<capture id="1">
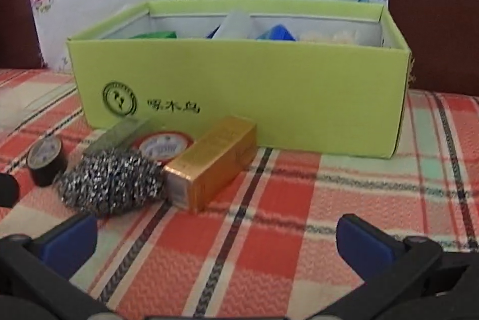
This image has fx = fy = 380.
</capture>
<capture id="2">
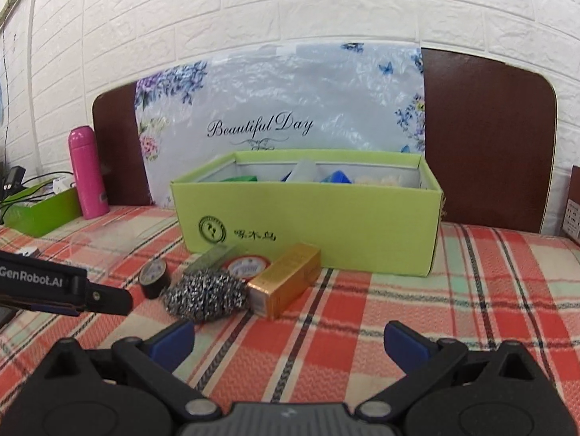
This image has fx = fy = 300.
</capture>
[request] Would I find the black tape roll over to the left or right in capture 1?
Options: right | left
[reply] left
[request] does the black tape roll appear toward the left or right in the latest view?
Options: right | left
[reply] left
